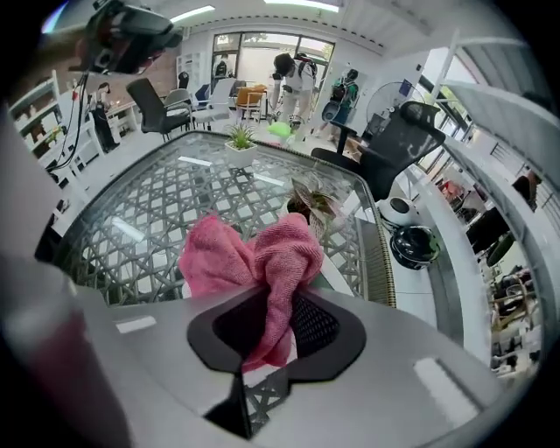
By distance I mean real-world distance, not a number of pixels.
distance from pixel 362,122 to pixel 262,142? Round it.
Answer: Straight line: 3.84 m.
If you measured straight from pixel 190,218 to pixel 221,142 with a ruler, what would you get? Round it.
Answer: Around 0.29 m.
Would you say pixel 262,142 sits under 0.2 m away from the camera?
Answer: no
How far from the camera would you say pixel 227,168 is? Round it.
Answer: Estimated at 0.28 m.
